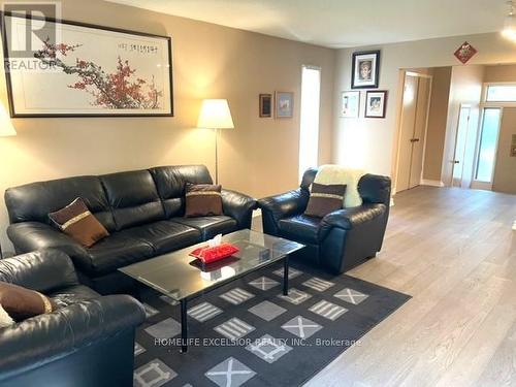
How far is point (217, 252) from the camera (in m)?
2.773
